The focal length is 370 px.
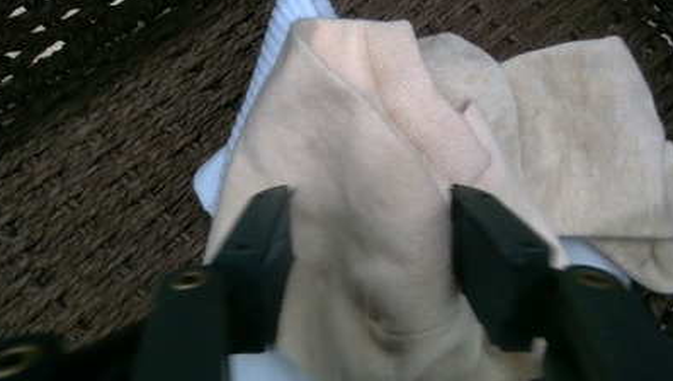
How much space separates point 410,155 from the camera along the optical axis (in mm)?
85

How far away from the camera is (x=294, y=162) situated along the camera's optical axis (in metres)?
0.097

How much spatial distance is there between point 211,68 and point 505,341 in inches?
5.88

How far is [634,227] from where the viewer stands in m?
0.146

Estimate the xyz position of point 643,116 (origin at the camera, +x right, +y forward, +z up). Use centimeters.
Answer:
(12.3, 14.7, 3.0)

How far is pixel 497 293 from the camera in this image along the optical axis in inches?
2.92

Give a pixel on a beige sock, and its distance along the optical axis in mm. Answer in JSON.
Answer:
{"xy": [374, 157], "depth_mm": 88}

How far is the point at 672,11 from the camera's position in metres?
0.181

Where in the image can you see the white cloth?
[289, 19]

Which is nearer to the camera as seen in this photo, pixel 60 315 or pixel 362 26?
pixel 362 26

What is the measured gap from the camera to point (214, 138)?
155mm

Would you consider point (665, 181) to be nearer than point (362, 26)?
No

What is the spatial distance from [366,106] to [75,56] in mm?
137

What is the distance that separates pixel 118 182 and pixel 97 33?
6.3 cm

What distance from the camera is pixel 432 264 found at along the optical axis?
89mm

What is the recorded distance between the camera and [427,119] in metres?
0.115

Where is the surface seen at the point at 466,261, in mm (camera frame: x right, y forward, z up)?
(30, 86, -17)

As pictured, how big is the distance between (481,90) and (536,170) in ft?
0.143
